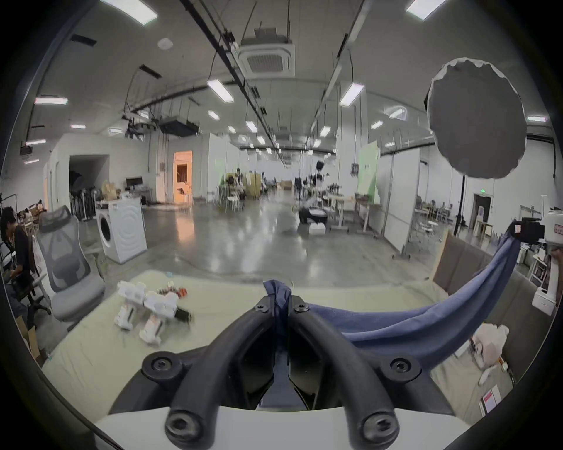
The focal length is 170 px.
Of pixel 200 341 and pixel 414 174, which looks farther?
pixel 414 174

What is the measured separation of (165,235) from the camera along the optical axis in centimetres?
281.2

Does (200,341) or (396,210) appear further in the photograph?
(396,210)

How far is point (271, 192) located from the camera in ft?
24.152

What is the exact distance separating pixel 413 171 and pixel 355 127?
4.106 metres

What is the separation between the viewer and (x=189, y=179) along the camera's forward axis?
645.3 centimetres

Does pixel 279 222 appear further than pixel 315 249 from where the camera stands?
Yes

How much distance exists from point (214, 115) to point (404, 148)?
32.740 ft

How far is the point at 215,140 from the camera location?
20.678ft

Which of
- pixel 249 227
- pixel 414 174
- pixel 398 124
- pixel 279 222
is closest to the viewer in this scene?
pixel 414 174

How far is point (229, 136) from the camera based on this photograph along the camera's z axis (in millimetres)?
6828

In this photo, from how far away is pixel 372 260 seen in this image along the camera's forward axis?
7.428 ft

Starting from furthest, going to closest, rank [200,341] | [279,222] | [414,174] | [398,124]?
[398,124]
[279,222]
[414,174]
[200,341]

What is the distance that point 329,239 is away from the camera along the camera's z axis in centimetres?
307.6

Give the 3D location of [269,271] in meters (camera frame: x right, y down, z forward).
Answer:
(-0.151, 0.554, 1.931)

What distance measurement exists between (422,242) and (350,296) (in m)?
3.621

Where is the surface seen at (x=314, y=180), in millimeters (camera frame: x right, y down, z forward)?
(755, -1056, 3729)

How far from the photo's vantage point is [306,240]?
9.948 feet

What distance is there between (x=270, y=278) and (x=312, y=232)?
1.759m

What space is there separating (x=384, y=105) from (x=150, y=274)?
874.7 cm

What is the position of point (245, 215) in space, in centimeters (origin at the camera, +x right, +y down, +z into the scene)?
(-104.8, -27.6, 470.6)

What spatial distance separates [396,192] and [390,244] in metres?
1.029

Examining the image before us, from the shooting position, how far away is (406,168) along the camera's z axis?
2.217 m
